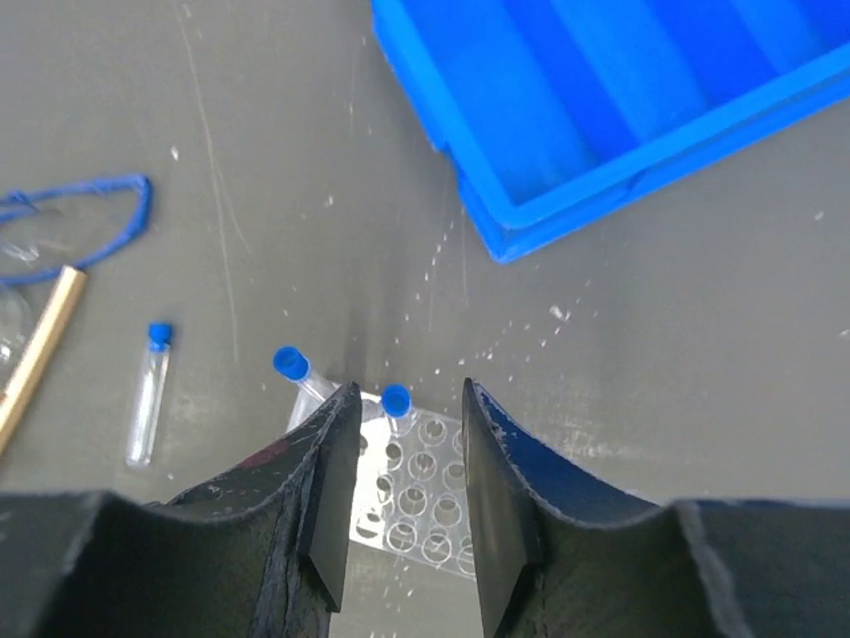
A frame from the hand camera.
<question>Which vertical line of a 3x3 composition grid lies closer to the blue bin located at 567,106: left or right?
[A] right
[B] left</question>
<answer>[A] right</answer>
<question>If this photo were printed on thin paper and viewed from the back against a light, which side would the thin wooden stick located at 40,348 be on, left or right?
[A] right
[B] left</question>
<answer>[A] right</answer>
